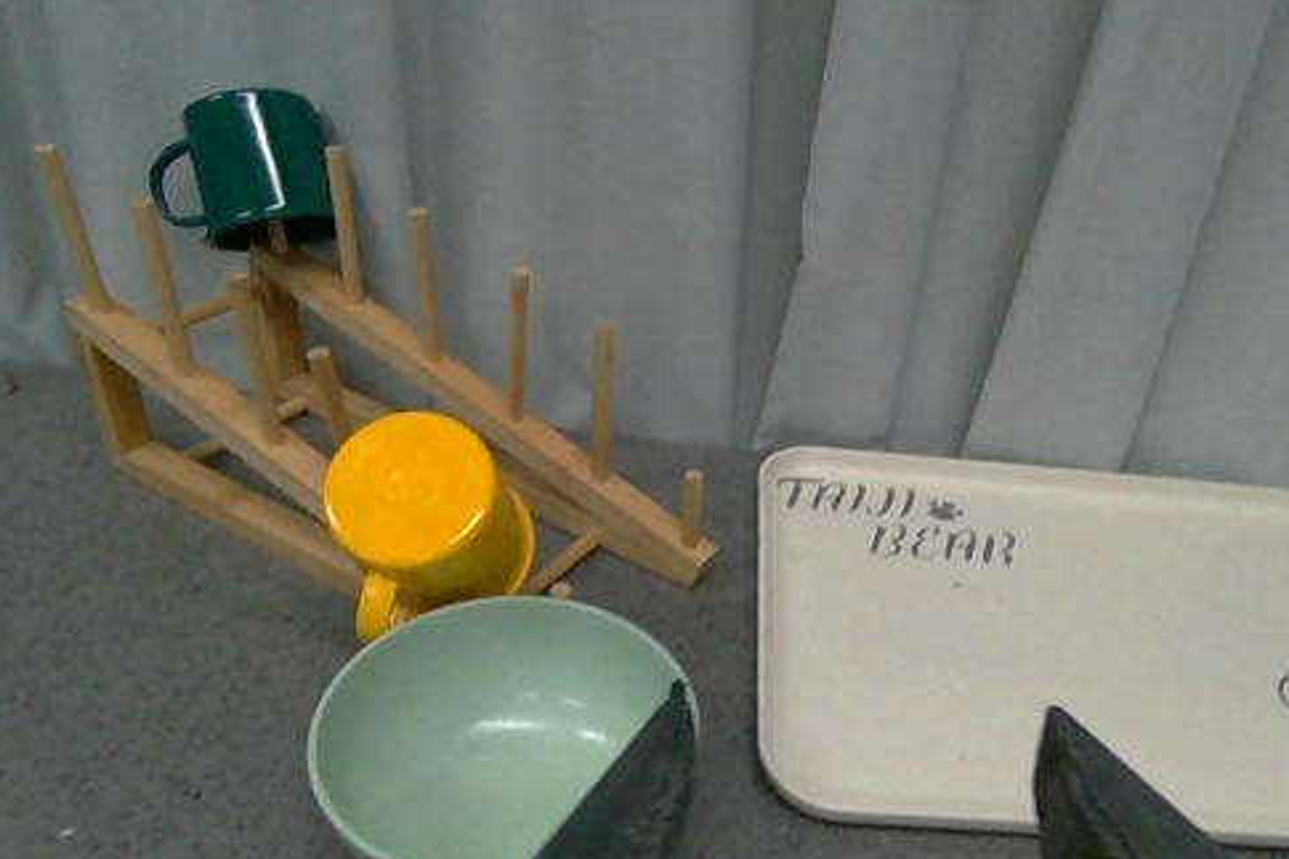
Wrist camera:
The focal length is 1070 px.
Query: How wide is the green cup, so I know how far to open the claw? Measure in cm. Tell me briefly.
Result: The true width of the green cup is 9.6 cm.
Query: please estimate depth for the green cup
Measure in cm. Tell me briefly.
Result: The green cup has a depth from the camera of 54.3 cm.
